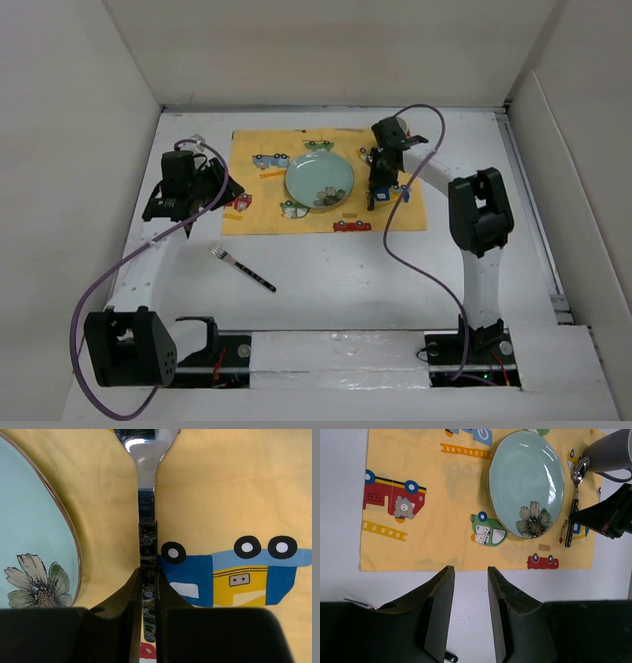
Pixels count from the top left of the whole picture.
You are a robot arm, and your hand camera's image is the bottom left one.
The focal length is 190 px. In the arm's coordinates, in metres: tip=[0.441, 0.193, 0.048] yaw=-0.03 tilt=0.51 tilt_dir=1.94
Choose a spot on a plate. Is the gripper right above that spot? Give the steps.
Plate: at (34, 540)
Spot straight below the gripper: (153, 565)
Gap right in the picture ≈ -0.105 m
Gap up in the picture ≈ 0.018 m
Picture right, in the arm's axes = (cos(yaw), sin(yaw)) = (cos(-0.03), sin(-0.03)) = (1.000, -0.030)
Picture up, in the arm's axes = (-sin(yaw), cos(yaw)) = (0.030, 1.000)
Move = gap right × picture right + gap up × picture up = -0.105 × (1.000, -0.030) + 0.018 × (0.030, 1.000) = (-0.104, 0.021) m
Target = tip + move = (0.441, 0.193) + (-0.104, 0.021) = (0.337, 0.214) m
Distance to move = √((-0.104)² + 0.021²) = 0.106 m
Lined up (within 0.02 m)? 0.106 ≥ 0.02, so no
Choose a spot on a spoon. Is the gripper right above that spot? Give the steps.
Spoon: at (146, 492)
Spot straight below the gripper: (153, 565)
Gap right in the picture ≈ 0.000 m
Gap up in the picture ≈ 0.060 m
Picture right, in the arm's axes = (cos(yaw), sin(yaw)) = (cos(-0.03), sin(-0.03)) = (1.000, -0.030)
Picture up, in the arm's axes = (-sin(yaw), cos(yaw)) = (0.030, 1.000)
Move = gap right × picture right + gap up × picture up = 0.000 × (1.000, -0.030) + 0.060 × (0.030, 1.000) = (0.002, 0.060) m
Target = tip + move = (0.441, 0.193) + (0.002, 0.060) = (0.443, 0.253) m
Distance to move = √(0.002² + 0.060²) = 0.060 m
Lined up (within 0.02 m)? 0.060 ≥ 0.02, so no
